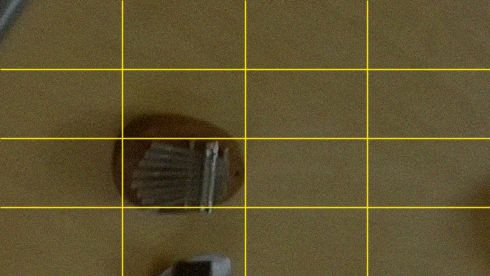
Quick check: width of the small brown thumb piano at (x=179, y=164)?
69 millimeters

